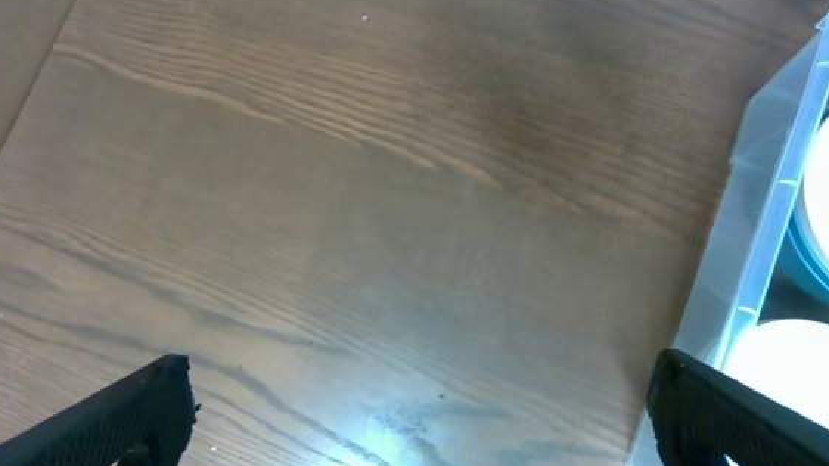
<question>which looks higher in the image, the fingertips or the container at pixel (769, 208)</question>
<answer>the container at pixel (769, 208)</answer>
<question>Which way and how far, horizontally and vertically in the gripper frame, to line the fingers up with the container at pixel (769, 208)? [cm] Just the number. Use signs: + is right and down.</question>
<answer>+20.3, +4.6</answer>
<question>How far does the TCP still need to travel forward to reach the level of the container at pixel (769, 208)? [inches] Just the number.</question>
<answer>6.7</answer>
